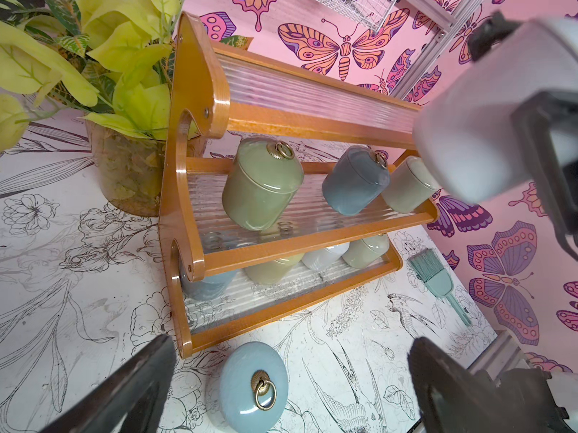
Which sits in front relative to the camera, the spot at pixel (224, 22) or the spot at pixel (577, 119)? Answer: The spot at pixel (577, 119)
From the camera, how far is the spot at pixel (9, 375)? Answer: 25 cm
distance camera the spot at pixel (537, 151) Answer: 11 cm
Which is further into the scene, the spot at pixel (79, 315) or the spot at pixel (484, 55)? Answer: The spot at pixel (79, 315)
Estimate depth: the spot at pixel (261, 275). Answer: 39 cm
